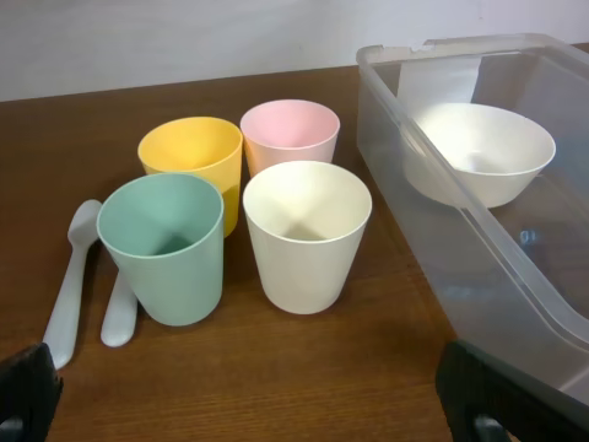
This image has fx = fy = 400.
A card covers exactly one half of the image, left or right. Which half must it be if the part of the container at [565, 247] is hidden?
right

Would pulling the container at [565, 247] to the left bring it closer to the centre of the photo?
yes

